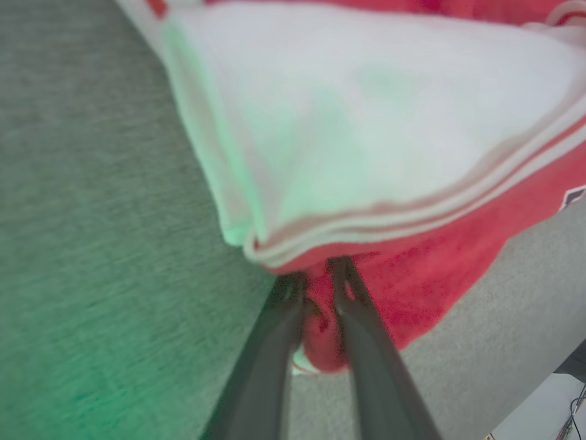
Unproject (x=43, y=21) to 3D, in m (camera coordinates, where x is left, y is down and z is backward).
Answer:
(0.050, -0.039, -0.059)

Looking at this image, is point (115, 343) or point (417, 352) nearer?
point (115, 343)

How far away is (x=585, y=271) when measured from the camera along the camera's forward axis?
0.535 ft

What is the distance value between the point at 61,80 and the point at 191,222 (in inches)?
1.53

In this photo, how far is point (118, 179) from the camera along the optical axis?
0.069m

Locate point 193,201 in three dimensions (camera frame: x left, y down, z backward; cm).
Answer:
(2.4, -0.5, -7.5)

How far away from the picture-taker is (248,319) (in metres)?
0.086

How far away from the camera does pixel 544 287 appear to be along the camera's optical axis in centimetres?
14.6

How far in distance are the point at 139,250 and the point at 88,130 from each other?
28 mm

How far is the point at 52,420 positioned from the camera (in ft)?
0.248

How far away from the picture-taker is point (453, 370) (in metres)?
0.132

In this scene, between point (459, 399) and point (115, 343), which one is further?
point (459, 399)

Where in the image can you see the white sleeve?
(373, 121)

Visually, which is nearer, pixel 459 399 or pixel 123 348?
pixel 123 348

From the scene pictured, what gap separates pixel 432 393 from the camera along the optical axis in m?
0.132

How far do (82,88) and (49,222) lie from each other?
0.095 feet

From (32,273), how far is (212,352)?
1.79 inches

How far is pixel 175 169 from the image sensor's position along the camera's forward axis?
72mm
